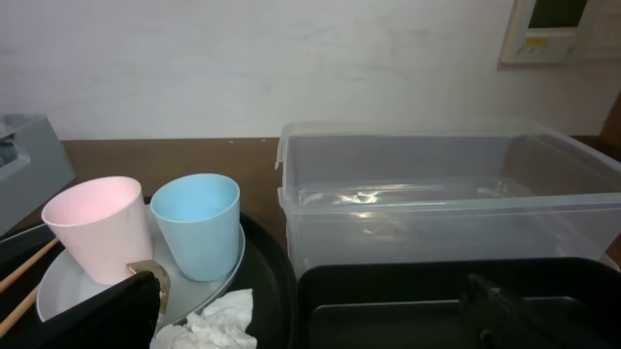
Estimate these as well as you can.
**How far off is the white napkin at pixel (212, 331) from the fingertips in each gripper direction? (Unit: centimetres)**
7.1 cm left / 12.9 cm down / 8.9 cm forward

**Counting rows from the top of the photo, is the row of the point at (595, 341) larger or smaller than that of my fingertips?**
larger

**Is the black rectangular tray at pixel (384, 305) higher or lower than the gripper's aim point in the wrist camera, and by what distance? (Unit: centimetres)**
15.7 cm down

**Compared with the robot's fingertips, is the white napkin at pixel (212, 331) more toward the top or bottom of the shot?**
bottom

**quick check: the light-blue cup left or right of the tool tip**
left

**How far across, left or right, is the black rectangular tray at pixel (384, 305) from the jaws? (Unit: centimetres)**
6.9 cm right

